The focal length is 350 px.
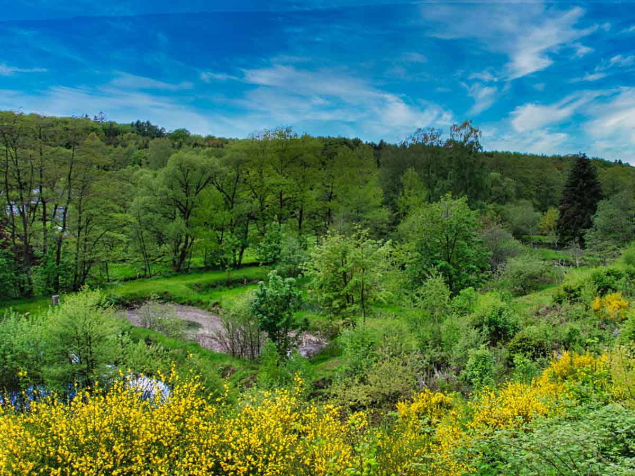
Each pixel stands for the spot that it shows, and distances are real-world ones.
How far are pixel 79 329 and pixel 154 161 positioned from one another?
141ft

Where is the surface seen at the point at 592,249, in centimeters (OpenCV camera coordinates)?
(2515, 104, 3206)

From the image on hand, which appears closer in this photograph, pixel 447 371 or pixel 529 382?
pixel 529 382

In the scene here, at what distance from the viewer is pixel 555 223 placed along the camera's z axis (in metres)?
48.6

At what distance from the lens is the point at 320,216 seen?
4109 centimetres

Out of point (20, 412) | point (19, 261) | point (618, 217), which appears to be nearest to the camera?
point (20, 412)

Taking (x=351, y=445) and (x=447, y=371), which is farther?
(x=447, y=371)

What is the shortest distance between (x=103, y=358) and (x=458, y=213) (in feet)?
65.8

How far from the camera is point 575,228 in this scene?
42.6 m

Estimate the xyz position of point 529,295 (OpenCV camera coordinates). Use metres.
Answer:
(13.62, 3.69, 22.52)

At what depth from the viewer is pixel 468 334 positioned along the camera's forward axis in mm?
13062

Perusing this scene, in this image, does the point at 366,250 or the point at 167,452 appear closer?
the point at 167,452

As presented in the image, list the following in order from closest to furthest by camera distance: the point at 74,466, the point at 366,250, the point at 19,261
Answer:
the point at 74,466, the point at 366,250, the point at 19,261

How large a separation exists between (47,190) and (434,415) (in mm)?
27085

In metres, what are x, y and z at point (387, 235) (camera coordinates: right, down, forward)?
(7.84, -0.33, 39.47)

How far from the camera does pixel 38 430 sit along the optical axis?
277 inches

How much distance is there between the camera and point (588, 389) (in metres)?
7.95

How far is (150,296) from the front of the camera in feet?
83.8

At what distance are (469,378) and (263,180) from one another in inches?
1195

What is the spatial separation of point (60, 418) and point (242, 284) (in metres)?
25.8

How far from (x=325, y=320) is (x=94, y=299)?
11266mm

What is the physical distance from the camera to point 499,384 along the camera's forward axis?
10.3 meters

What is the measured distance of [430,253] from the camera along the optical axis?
22.9 meters
